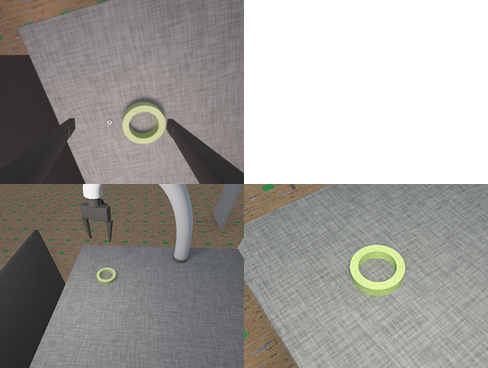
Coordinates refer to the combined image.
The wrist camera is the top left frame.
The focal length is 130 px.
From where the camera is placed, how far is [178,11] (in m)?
0.27

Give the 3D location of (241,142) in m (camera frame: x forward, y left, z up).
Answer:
(0.363, -0.338, -0.142)

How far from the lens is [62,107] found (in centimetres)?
33.4

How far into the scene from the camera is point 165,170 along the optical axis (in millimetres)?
392

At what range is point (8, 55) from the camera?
0.58 meters

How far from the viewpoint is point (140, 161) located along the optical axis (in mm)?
382

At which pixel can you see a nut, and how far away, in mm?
[109,122], 344 mm

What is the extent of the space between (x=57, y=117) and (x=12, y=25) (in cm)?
125.6

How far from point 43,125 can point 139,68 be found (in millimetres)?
644

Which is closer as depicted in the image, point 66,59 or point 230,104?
point 66,59

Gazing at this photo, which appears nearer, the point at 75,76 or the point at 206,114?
the point at 75,76

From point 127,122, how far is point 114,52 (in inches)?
6.76

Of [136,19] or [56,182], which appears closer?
[136,19]

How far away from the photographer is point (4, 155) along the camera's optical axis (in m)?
0.47

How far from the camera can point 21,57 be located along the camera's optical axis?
2.139ft

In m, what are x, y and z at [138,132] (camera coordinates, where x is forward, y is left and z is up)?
(0.354, -0.046, -0.112)

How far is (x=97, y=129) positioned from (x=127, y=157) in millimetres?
125

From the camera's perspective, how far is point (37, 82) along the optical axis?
28.38 inches
